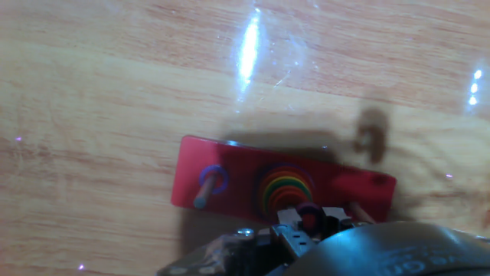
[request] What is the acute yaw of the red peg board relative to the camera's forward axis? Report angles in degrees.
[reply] ~80 deg
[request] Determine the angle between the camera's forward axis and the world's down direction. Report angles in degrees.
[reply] ~8 deg
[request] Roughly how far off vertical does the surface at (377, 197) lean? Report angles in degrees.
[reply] ~89 deg
